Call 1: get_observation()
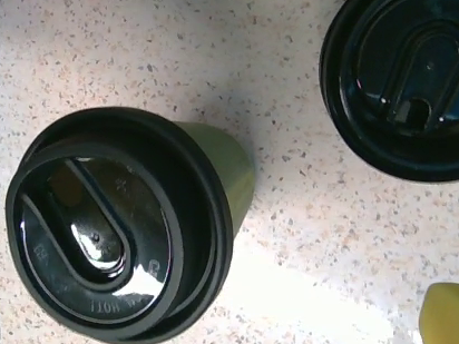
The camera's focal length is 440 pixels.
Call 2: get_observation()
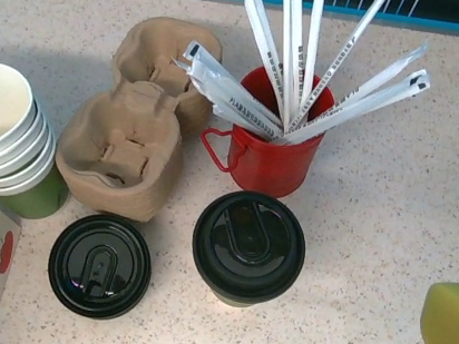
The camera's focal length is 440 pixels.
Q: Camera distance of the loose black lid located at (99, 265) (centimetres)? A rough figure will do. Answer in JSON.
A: {"result_cm": 40}
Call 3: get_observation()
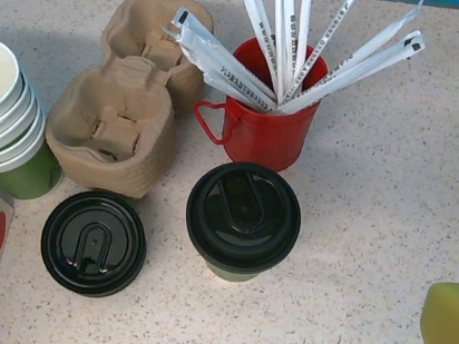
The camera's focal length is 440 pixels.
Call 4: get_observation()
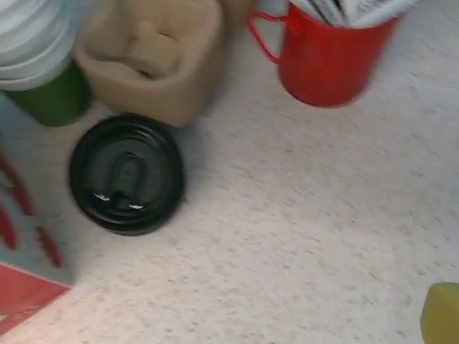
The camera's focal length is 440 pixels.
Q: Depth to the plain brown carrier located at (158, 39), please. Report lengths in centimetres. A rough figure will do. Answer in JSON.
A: {"result_cm": 38}
